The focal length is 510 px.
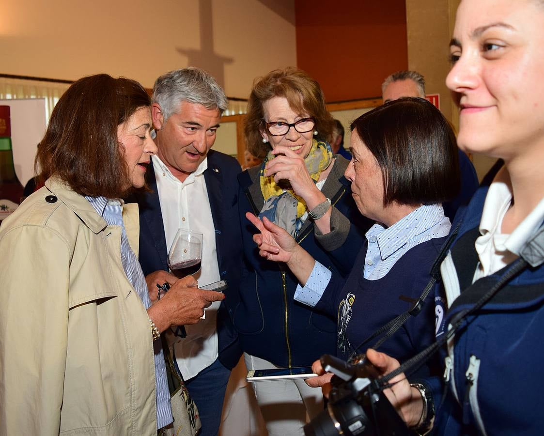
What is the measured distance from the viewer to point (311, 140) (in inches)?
91.8

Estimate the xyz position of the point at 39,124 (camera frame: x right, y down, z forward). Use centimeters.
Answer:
(-185, -74, 404)

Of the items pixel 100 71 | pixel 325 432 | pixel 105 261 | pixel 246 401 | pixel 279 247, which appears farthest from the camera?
pixel 100 71

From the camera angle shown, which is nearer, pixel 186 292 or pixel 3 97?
pixel 186 292

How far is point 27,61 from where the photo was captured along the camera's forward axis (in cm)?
581

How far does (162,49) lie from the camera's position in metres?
7.62

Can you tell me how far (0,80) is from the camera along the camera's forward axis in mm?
5391

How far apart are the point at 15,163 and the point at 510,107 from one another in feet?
13.2

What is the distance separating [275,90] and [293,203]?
0.54 metres

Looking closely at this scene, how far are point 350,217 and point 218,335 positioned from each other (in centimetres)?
86

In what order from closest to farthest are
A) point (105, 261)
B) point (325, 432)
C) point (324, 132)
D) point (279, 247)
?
1. point (325, 432)
2. point (105, 261)
3. point (279, 247)
4. point (324, 132)

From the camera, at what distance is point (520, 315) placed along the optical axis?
0.83 metres

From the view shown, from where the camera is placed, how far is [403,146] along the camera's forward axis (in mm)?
1505

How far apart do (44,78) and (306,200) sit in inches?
195

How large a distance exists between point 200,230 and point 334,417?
1582 mm

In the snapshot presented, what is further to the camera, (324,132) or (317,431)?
(324,132)

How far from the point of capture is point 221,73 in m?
8.84

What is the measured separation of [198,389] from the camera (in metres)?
2.46

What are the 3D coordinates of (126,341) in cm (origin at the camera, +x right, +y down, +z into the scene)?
(-45, 38, 158)

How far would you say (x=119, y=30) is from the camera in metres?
6.92

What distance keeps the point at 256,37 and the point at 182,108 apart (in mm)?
7940

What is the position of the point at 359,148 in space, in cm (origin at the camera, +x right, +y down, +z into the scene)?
(28, -22, 163)

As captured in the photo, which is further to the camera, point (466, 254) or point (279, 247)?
point (279, 247)
